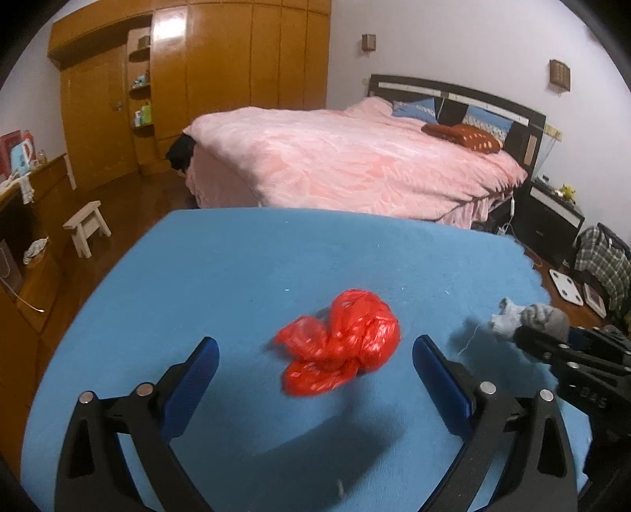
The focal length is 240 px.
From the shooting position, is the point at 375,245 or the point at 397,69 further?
the point at 397,69

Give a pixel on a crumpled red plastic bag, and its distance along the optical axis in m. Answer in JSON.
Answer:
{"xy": [339, 343], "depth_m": 0.144}

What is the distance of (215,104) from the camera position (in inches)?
83.22

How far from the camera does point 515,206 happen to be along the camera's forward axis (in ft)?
4.14

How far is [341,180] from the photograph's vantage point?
45.9cm

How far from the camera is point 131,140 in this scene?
202.9 centimetres

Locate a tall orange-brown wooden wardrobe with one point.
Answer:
(237,59)

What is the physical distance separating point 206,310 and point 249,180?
15.01 inches

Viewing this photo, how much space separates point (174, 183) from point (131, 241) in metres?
0.95

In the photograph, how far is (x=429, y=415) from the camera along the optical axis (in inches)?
5.23

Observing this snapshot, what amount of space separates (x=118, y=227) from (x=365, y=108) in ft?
7.73

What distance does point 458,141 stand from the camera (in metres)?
1.11

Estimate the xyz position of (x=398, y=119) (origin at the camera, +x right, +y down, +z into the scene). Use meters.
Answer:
(0.687, -1.232, 1.633)

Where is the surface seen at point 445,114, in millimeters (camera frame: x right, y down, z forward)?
(1166, -1395, 1616)

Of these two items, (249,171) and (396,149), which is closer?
(249,171)

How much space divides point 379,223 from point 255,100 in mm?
2960

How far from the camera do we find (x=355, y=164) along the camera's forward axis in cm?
49.7

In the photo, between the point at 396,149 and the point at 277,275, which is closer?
the point at 277,275

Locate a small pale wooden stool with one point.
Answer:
(87, 229)

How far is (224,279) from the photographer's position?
0.758 ft
